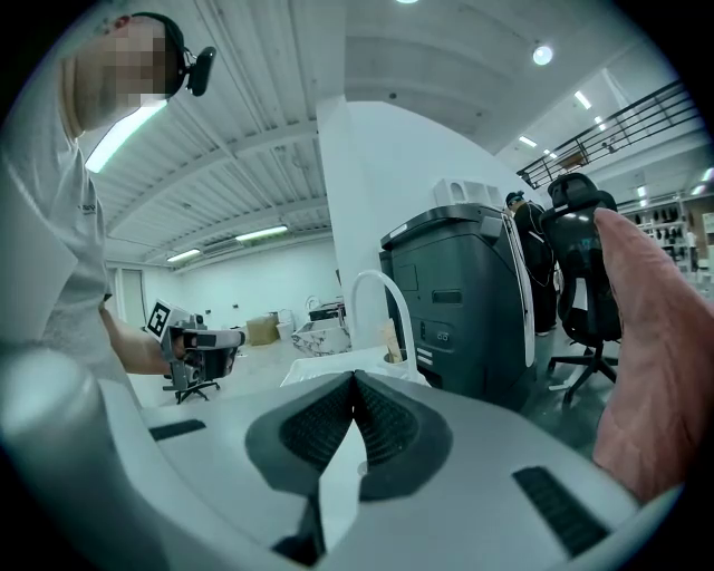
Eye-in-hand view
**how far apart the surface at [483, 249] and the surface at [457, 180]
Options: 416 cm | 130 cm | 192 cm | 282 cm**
192 cm

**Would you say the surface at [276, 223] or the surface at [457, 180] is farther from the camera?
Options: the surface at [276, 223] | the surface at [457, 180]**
the surface at [276, 223]

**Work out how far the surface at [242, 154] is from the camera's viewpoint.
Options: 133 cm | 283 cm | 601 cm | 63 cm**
133 cm

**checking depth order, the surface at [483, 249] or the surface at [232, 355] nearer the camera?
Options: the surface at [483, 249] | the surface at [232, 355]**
the surface at [232, 355]

